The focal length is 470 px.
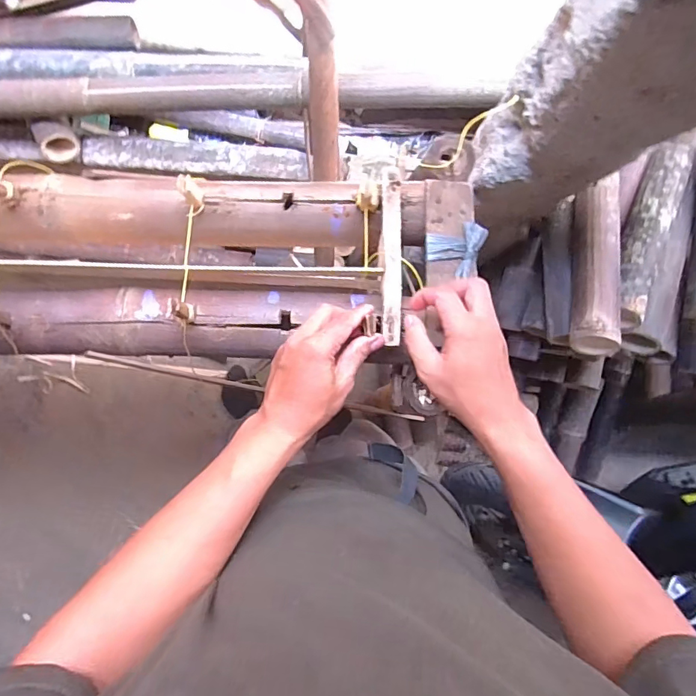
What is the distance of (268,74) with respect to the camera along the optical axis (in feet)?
3.227

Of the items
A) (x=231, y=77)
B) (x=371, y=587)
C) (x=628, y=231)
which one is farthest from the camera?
(x=231, y=77)

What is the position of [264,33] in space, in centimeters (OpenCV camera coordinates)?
(-23.1, -87.3, 128.7)

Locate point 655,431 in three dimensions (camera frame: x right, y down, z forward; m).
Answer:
(0.875, 0.237, 1.330)

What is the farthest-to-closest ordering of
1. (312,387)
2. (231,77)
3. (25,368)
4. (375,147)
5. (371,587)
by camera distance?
(375,147)
(25,368)
(231,77)
(312,387)
(371,587)

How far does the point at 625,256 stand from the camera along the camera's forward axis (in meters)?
0.760

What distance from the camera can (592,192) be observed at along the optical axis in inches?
28.70

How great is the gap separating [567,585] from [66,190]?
1.984ft

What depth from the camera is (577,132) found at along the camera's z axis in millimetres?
525

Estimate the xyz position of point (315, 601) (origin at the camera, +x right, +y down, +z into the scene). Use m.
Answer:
(-0.020, 0.159, 0.296)

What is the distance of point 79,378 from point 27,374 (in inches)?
5.42

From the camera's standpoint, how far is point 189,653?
0.255m

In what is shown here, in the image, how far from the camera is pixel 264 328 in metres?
0.492

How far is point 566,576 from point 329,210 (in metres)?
0.406

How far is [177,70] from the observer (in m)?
1.003

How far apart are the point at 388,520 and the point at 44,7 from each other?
4.360ft

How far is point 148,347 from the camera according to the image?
0.503 metres

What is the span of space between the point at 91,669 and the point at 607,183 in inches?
34.85

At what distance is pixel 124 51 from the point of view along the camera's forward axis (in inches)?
38.93

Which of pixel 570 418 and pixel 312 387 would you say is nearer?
pixel 312 387

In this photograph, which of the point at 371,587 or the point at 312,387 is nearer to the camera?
the point at 371,587

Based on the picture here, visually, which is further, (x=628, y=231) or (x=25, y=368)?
(x=25, y=368)

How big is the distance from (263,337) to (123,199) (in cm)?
21.0
